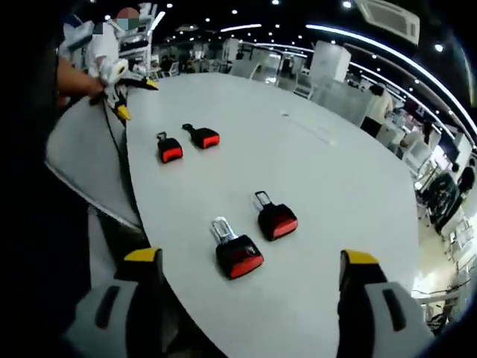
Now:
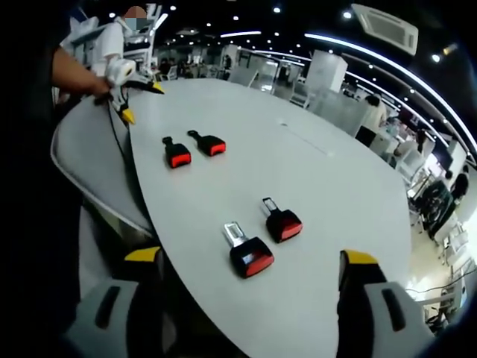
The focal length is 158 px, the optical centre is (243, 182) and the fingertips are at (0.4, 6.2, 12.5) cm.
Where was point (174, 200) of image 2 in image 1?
[164, 195]
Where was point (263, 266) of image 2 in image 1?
[252, 267]
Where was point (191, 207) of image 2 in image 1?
[180, 203]
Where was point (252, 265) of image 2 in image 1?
[239, 265]
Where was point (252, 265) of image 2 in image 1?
[239, 266]
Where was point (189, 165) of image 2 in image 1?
[181, 160]
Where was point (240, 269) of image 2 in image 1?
[226, 270]
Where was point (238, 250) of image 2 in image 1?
[224, 249]
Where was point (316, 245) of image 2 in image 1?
[312, 243]
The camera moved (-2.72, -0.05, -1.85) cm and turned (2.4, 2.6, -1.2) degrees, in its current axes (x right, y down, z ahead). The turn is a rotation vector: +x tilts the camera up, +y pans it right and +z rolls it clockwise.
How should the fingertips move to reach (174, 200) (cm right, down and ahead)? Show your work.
Same point in image 1: (164, 195)
Lens distortion: too large to triangulate
Depth ≈ 26.5 cm
Right of the camera ≈ -12.6 cm
Down from the camera ≈ 3.2 cm
Offset = (right, down, depth) − fingertips = (-12.6, 3.2, 26.5) − (0.4, 6.2, 12.5) = (-13.0, -3.0, 14.0) cm
Would the fingertips close on that exact spot? no
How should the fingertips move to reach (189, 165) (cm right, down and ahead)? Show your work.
Same point in image 1: (181, 160)
Lens distortion: too large to triangulate
Depth ≈ 34.1 cm
Right of the camera ≈ -12.2 cm
Down from the camera ≈ -3.8 cm
Offset = (right, down, depth) − fingertips = (-12.2, -3.8, 34.1) − (0.4, 6.2, 12.5) = (-12.6, -10.0, 21.6) cm
Would the fingertips close on that exact spot? no
